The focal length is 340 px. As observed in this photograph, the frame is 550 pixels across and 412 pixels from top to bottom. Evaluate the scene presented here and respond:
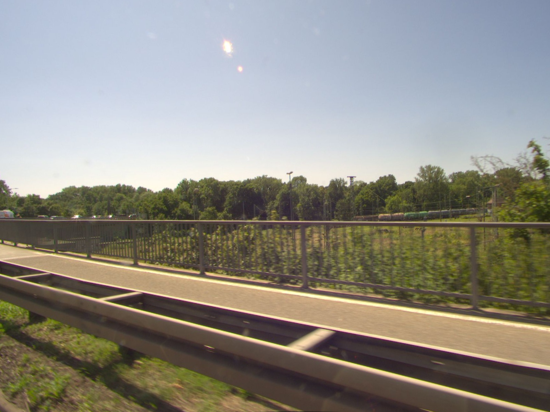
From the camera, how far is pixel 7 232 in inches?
606

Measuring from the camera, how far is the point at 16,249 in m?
12.7

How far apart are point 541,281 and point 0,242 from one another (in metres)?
19.3

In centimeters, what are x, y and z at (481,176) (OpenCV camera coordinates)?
(550, -75, 864)

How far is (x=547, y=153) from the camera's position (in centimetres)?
784

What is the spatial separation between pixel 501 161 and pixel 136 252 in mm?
9238

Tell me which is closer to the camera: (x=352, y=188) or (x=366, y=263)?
(x=366, y=263)

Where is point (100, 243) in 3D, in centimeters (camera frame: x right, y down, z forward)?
(-452, 96, 909)

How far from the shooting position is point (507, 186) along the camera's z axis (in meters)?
8.12

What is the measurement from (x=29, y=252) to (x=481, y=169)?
540 inches

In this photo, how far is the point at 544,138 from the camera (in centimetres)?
784

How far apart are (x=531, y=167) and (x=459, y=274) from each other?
19.6 feet

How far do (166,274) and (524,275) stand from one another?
5.90 metres

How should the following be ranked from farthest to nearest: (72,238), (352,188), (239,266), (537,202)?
(352,188), (72,238), (537,202), (239,266)

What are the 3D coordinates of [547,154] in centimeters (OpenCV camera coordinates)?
(672, -122, 794)

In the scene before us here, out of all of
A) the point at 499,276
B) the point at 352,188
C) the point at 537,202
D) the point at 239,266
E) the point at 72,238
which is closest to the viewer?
the point at 499,276

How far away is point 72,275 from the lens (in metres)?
7.25

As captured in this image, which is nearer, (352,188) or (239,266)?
(239,266)

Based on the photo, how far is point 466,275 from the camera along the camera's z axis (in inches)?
185

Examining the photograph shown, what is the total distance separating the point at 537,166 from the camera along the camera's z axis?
7.90 m

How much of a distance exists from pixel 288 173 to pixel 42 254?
2633cm

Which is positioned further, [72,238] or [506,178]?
[72,238]

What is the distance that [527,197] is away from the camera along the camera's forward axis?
738cm
